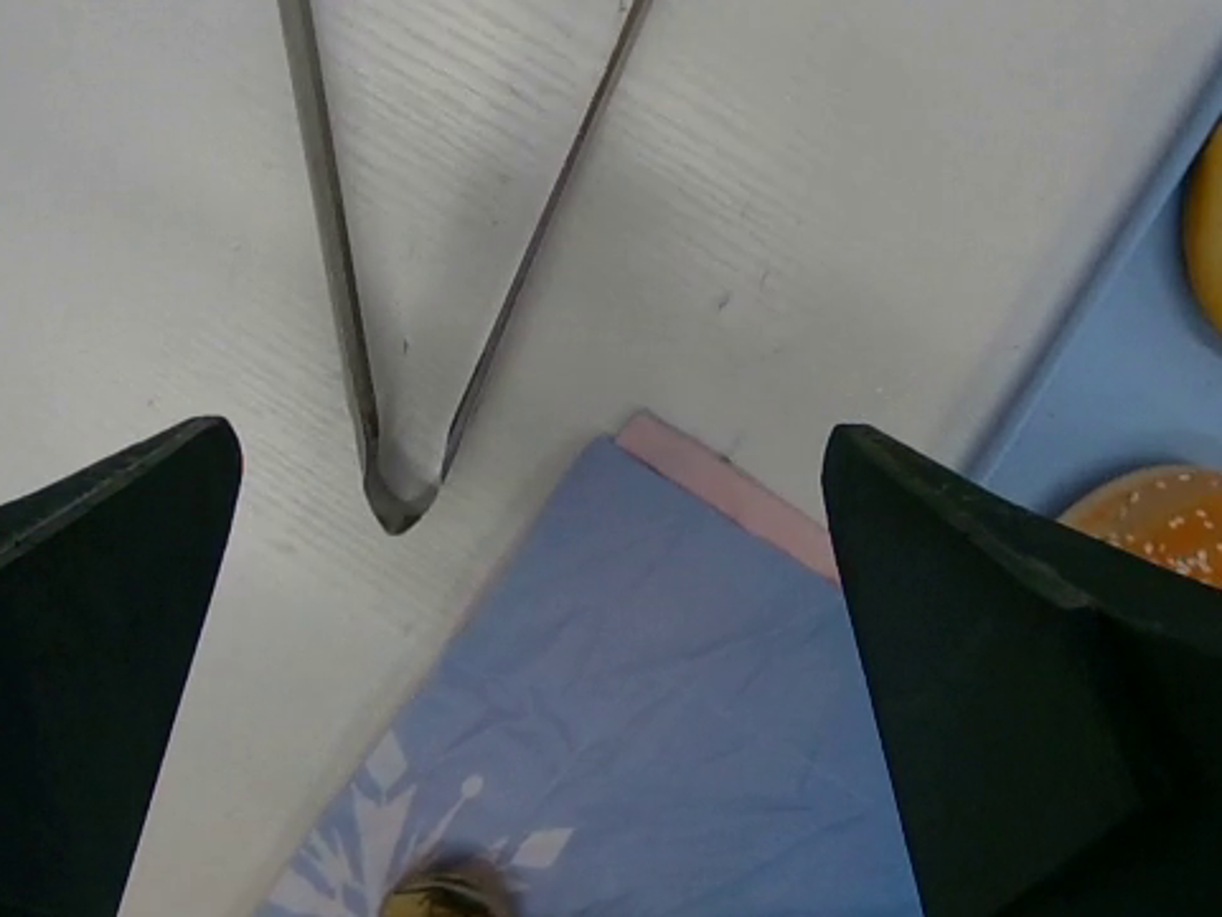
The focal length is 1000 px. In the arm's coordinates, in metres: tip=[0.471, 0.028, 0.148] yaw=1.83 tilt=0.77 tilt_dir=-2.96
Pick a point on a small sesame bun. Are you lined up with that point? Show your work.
Small sesame bun: at (1182, 516)
Where the gripper would land if lowered vertically: (514, 336)
Offset right in the picture: about 0.171 m
Offset up in the picture: about -0.044 m
Picture right, in the arm's axes = (cos(yaw), sin(yaw)) = (cos(1.83), sin(1.83)) = (-0.256, 0.967)
Picture up, in the arm's axes = (-sin(yaw), cos(yaw)) = (-0.967, -0.256)
Move = offset right * picture right + offset up * picture up = 0.171 * (-0.256, 0.967) + (-0.044) * (-0.967, -0.256) = (-0.001, 0.177) m
Target = tip + move = (0.471, 0.028) + (-0.001, 0.177) = (0.470, 0.205) m
Distance to move = sqrt((-0.001)^2 + 0.177^2) = 0.177 m
Lined up (within 0.02 m)? 0.177 >= 0.02, so no
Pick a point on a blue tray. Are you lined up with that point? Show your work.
Blue tray: at (1139, 387)
Where the gripper would land if lowered vertically: (514, 336)
Offset right in the picture: about 0.176 m
Offset up in the picture: about -0.015 m
Picture right, in the arm's axes = (cos(yaw), sin(yaw)) = (cos(1.83), sin(1.83)) = (-0.256, 0.967)
Picture up, in the arm's axes = (-sin(yaw), cos(yaw)) = (-0.967, -0.256)
Move = offset right * picture right + offset up * picture up = 0.176 * (-0.256, 0.967) + (-0.015) * (-0.967, -0.256) = (-0.031, 0.174) m
Target = tip + move = (0.471, 0.028) + (-0.031, 0.174) = (0.440, 0.202) m
Distance to move = sqrt((-0.031)^2 + 0.174^2) = 0.177 m
Lined up (within 0.02 m)? 0.177 >= 0.02, so no
